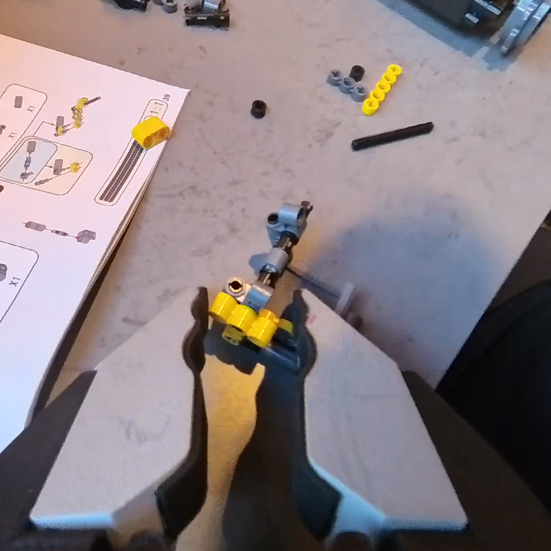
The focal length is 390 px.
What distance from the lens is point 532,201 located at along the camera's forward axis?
214 mm

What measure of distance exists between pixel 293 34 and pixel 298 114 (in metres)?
0.060

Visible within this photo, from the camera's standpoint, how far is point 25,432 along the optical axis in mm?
71

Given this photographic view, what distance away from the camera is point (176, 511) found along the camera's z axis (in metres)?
0.065

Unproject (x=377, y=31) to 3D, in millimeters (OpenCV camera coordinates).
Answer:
(57, -138, 257)

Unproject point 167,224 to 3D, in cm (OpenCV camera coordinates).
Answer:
(-4.8, -2.0, 17.2)

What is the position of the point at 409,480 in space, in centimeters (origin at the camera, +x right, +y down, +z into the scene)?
(2.3, 3.7, 6.6)

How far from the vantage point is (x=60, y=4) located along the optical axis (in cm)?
22.4

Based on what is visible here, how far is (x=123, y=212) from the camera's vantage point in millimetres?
162

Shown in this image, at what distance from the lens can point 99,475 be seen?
6.3 centimetres

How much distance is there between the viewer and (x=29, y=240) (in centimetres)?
14.6

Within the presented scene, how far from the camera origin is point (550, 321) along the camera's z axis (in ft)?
0.591

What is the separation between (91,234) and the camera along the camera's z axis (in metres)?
0.152
